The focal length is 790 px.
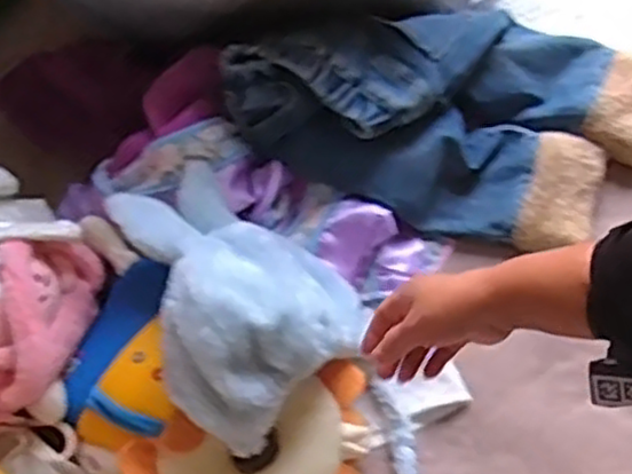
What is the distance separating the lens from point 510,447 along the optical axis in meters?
0.75

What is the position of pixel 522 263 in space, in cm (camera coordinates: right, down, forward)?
(13.7, 1.8, 51.1)

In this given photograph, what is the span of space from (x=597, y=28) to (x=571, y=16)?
3.3 cm

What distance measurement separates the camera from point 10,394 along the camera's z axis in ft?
2.35

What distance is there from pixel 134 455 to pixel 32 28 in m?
0.52

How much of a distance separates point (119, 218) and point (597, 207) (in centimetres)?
46.7

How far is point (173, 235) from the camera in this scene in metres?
0.74

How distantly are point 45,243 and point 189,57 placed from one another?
0.727 feet

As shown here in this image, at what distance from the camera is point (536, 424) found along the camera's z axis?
75.1cm

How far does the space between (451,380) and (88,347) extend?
1.096ft

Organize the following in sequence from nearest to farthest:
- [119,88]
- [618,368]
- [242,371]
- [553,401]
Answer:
[618,368], [242,371], [553,401], [119,88]

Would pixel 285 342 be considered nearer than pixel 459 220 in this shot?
Yes

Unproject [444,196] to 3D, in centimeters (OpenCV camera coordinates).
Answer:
(13.7, -4.3, 83.3)

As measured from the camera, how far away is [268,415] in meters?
0.70

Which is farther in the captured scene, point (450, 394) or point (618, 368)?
point (450, 394)

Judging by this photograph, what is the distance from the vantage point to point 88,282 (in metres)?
0.80

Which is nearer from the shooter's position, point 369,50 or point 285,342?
point 285,342

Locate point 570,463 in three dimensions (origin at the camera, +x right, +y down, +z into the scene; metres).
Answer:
(0.242, 0.217, 0.728)

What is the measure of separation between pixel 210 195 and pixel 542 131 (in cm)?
35.1

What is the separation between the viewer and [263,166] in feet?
2.72

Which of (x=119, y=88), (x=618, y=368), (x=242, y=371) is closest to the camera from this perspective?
(x=618, y=368)

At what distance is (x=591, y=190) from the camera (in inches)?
31.66

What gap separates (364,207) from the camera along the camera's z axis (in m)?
0.81
